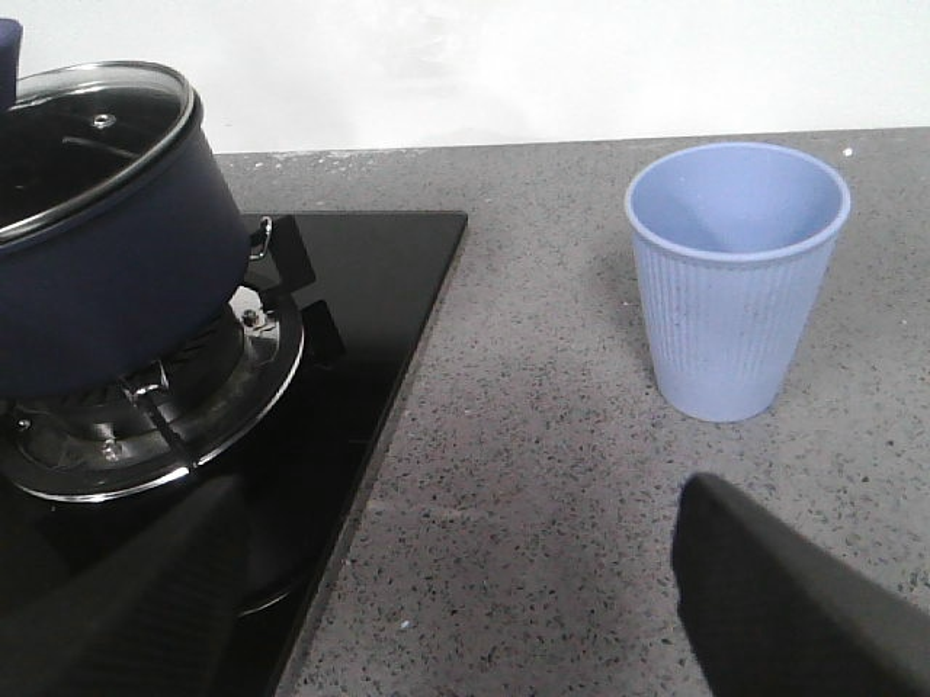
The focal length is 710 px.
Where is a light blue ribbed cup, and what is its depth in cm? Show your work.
Position in the image: (737, 221)
Endpoints: (663, 394), (760, 143)
Span in pixels = sqrt((760 - 663)^2 + (394 - 143)^2) = 269 px
Physical span: about 11.7 cm
Distance from the camera = focal length * physical span / span in pixels = 710 * 11.7 / 269 = 30.9 cm
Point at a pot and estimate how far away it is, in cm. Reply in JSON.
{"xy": [124, 235], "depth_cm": 29.2}
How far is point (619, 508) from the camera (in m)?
0.306
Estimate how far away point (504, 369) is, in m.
0.380
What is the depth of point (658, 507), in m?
0.304
